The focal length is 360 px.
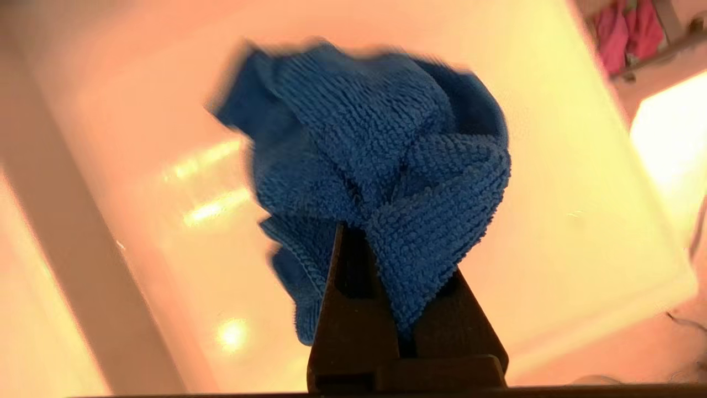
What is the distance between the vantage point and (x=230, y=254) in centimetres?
26.6

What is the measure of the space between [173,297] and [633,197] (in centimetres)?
34.4

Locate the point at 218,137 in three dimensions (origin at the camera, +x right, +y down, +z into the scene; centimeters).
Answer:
(-10.3, -4.7, 26.6)

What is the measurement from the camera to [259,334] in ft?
0.88

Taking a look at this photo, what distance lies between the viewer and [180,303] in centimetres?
26.7

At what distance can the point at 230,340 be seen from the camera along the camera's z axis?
0.27 metres

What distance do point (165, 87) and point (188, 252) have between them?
0.412 feet

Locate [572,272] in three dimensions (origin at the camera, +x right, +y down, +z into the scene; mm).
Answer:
(156, 51, 253)

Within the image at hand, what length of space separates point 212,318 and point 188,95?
169mm

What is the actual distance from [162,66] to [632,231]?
365 mm

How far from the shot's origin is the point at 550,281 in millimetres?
254

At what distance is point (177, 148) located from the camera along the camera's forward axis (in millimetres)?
267

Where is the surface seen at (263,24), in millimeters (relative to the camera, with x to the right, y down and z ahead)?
(-68, -131, 263)

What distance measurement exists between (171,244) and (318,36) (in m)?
0.19

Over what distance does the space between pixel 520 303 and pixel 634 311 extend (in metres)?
0.08

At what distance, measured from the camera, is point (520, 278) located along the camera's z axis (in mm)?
256

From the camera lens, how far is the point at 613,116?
9.92 inches

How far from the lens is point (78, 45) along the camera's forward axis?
266 mm
